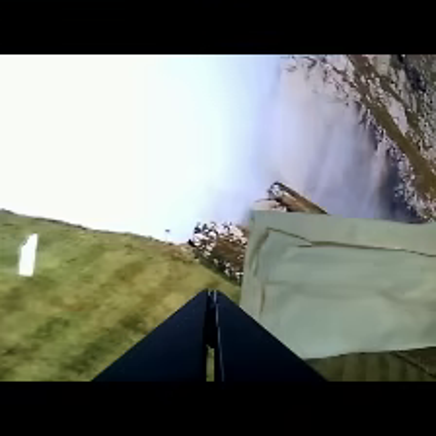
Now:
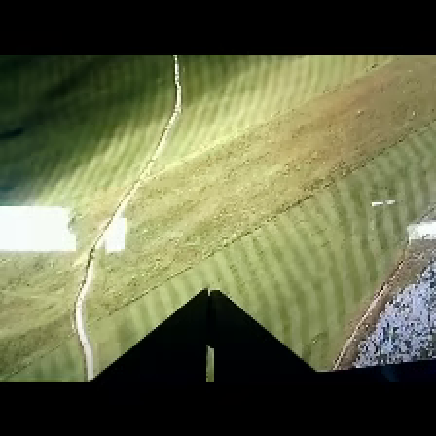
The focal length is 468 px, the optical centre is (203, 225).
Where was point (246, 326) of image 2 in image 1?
on the gripper
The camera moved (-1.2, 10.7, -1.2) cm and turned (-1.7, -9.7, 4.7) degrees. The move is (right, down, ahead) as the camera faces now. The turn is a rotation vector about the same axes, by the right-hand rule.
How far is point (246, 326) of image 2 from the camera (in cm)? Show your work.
Same point in image 1: it moves with the camera, so can't triangulate
Estimated depth: about 13.5 cm
